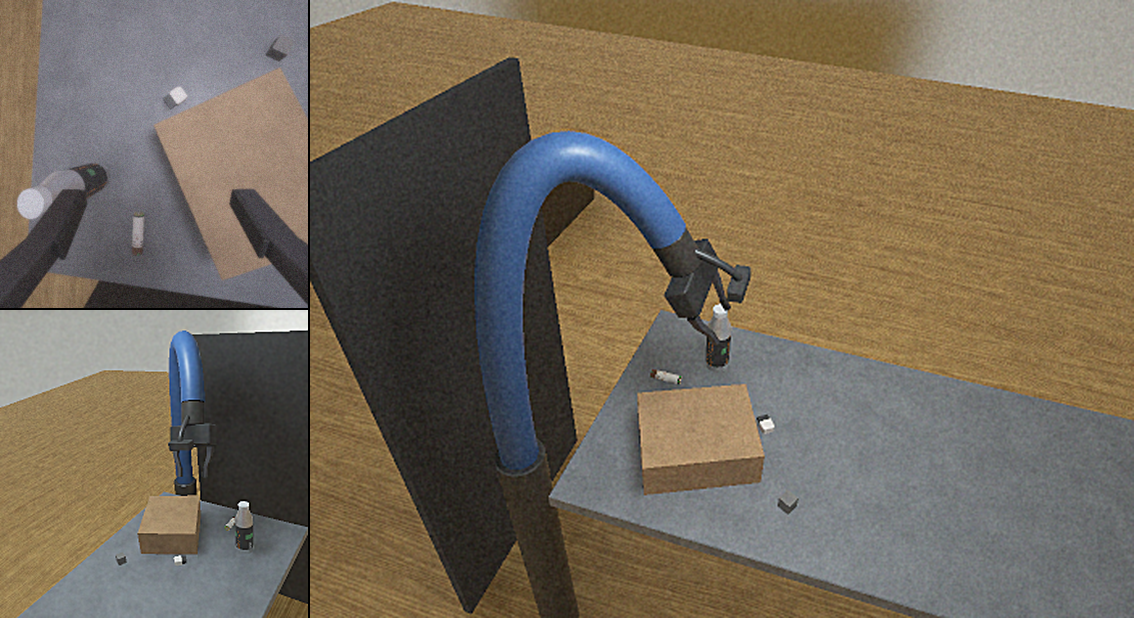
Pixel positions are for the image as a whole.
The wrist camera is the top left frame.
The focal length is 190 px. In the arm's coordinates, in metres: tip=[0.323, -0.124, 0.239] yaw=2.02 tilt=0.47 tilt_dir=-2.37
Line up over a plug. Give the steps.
Plug: pixel (175, 97)
Going straight down, the gripper lands at: (171, 162)
Error right in the image ≈ 0.005 m
Error up in the image ≈ 0.101 m
Image right, in the arm's axes = (cos(yaw), sin(yaw)) = (cos(2.02), sin(2.02)) = (-0.434, 0.901)
Image up, in the arm's axes = (-sin(yaw), cos(yaw)) = (-0.901, -0.434)
Move = error right × image right + error up × image up = 0.005 × (-0.434, 0.901) + 0.101 × (-0.901, -0.434) = (-0.093, -0.039) m
Target = tip + move = (0.323, -0.124) + (-0.093, -0.039) = (0.230, -0.163) m
Length of the move = √((-0.093)² + (-0.039)²) = 0.101 m
Lined up before moving (within 0.02 m)? 0.101 ≥ 0.02, so no
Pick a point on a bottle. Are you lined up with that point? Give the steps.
Bottle: pixel (60, 180)
Going straight down, the gripper lands at: (171, 162)
Error right in the image ≈ -0.129 m
Error up in the image ≈ -0.018 m
Image right, in the arm's axes = (cos(yaw), sin(yaw)) = (cos(2.02), sin(2.02)) = (-0.434, 0.901)
Image up, in the arm's axes = (-sin(yaw), cos(yaw)) = (-0.901, -0.434)
Move = error right × image right + error up × image up = -0.129 × (-0.434, 0.901) + (-0.018) × (-0.901, -0.434) = (0.072, -0.108) m
Target = tip + move = (0.323, -0.124) + (0.072, -0.108) = (0.395, -0.232) m
Length of the move = √(0.072² + (-0.108)²) = 0.130 m
Lined up (within 0.02 m)? 0.130 ≥ 0.02, so no
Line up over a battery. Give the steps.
Battery: pixel (137, 233)
Going straight down, the gripper lands at: (171, 162)
Error right in the image ≈ -0.059 m
Error up in the image ≈ -0.124 m
Image right, in the arm's axes = (cos(yaw), sin(yaw)) = (cos(2.02), sin(2.02)) = (-0.434, 0.901)
Image up, in the arm's axes = (-sin(yaw), cos(yaw)) = (-0.901, -0.434)
Move = error right × image right + error up × image up = -0.059 × (-0.434, 0.901) + (-0.124) × (-0.901, -0.434) = (0.137, 0.001) m
Target = tip + move = (0.323, -0.124) + (0.137, 0.001) = (0.460, -0.123) m
Length of the move = √(0.137² + 0.001²) = 0.137 m
Lined up before moving (within 0.02 m)? 0.137 ≥ 0.02, so no
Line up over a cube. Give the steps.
Cube: pixel (281, 47)
Going straight down, the gripper lands at: (171, 162)
Error right in the image ≈ 0.165 m
Error up in the image ≈ 0.170 m
Image right, in the arm's axes = (cos(yaw), sin(yaw)) = (cos(2.02), sin(2.02)) = (-0.434, 0.901)
Image up, in the arm's axes = (-sin(yaw), cos(yaw)) = (-0.901, -0.434)
Move = error right × image right + error up × image up = 0.165 × (-0.434, 0.901) + 0.170 × (-0.901, -0.434) = (-0.225, 0.075) m
Target = tip + move = (0.323, -0.124) + (-0.225, 0.075) = (0.098, -0.049) m
Length of the move = √((-0.225)² + 0.075²) = 0.237 m
Lined up before moving (within 0.02 m)? 0.237 ≥ 0.02, so no
